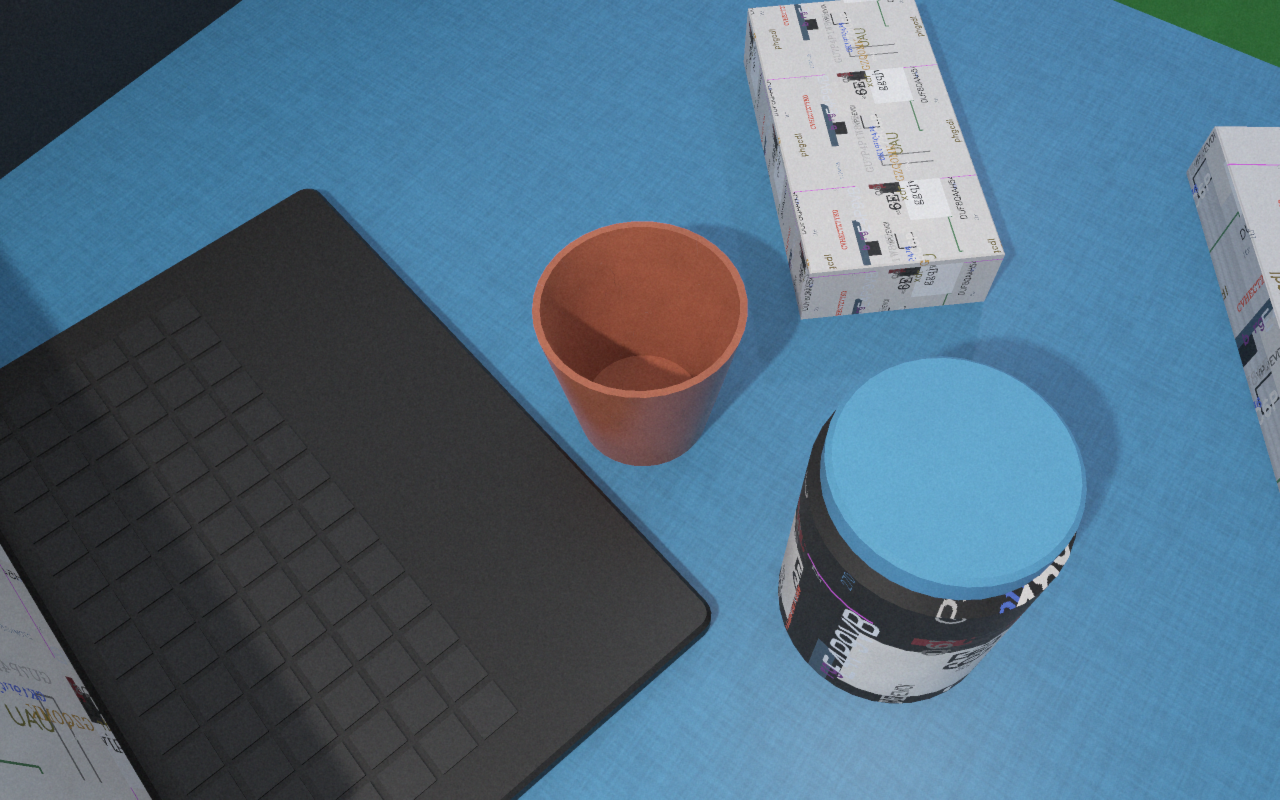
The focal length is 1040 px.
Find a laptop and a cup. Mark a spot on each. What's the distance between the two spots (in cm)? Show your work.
Laptop: at (302, 547), depth: about 43.6 cm
Cup: at (640, 335), depth: about 47.9 cm
Difference in the image plane: about 16.8 cm
Depth difference = 47.9 - 43.6 = 4.3 cm
Distance = sqrt(difference in the image plane^2 + depth difference^2) = sqrt(16.8^2 + 4.3^2) = 17.3 cm
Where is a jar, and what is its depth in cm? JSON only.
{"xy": [927, 526], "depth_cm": 31.1}
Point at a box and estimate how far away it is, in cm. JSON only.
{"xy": [866, 160], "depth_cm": 50.3}
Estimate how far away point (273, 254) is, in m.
0.515
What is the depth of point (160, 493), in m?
0.449
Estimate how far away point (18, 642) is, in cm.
37.9
